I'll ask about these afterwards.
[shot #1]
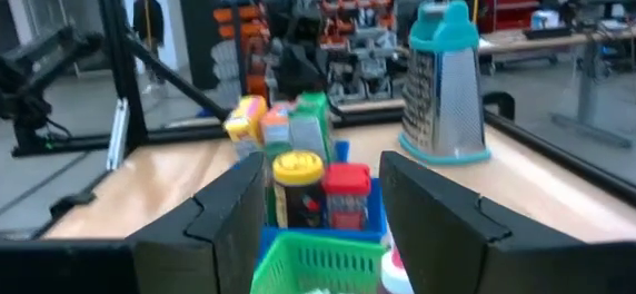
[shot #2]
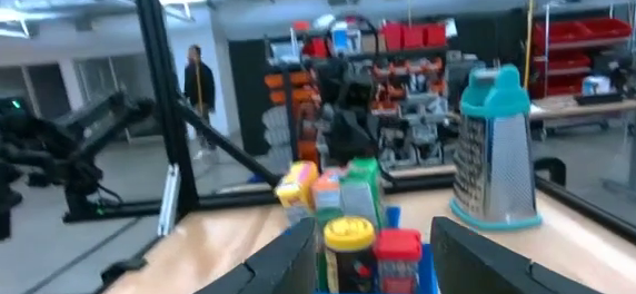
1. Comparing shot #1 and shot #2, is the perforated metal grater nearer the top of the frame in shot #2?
No.
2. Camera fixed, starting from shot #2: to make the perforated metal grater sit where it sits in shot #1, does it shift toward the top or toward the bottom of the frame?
Toward the top.
